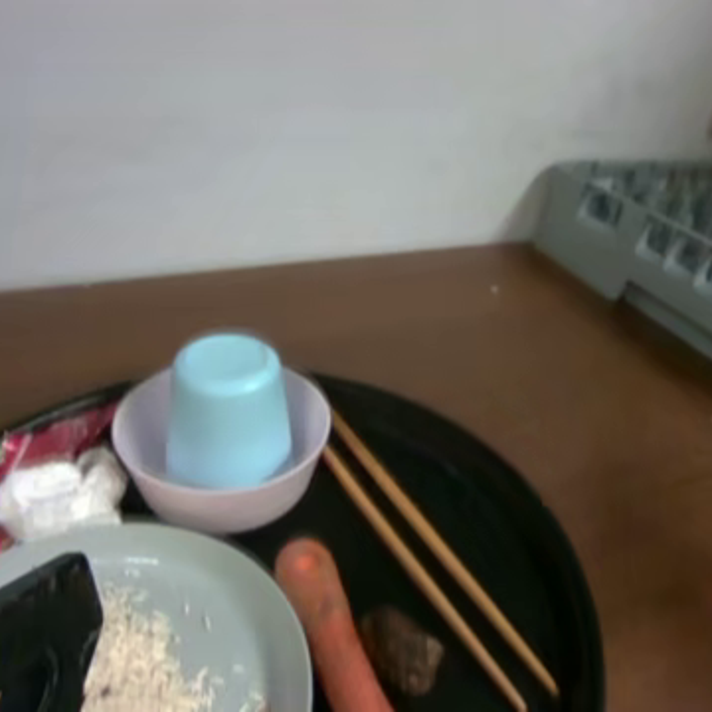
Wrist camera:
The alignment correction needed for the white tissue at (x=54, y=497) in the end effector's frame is 19 cm left and 14 cm down.
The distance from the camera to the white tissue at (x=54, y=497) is 33 cm.
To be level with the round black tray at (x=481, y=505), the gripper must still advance 25 cm.
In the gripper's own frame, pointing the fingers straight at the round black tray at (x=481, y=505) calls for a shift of 4 cm right and 19 cm down.
